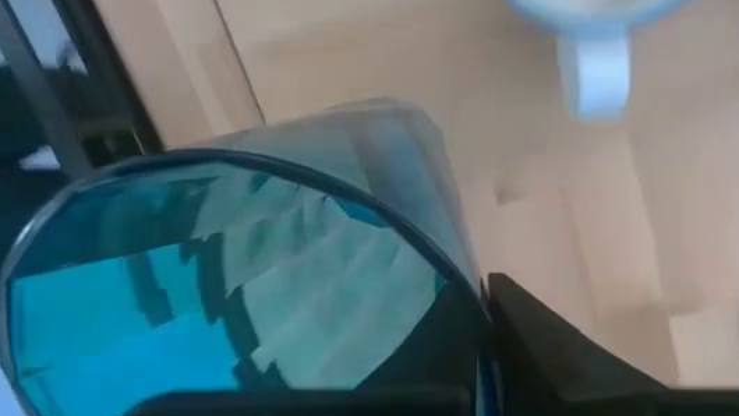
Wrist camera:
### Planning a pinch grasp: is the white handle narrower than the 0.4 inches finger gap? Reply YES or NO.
NO.

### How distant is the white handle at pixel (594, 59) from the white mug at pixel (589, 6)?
0.7 inches.

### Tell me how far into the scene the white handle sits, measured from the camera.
6.3 inches.

